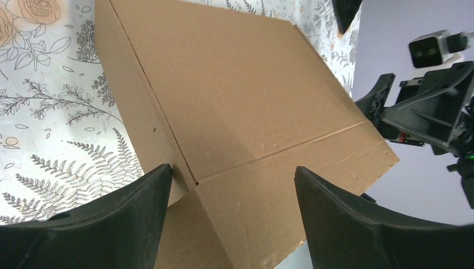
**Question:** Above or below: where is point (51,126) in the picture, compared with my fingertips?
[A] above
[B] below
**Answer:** A

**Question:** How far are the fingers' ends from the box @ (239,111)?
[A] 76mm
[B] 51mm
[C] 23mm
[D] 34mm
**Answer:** B

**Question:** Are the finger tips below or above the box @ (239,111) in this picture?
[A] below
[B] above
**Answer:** A

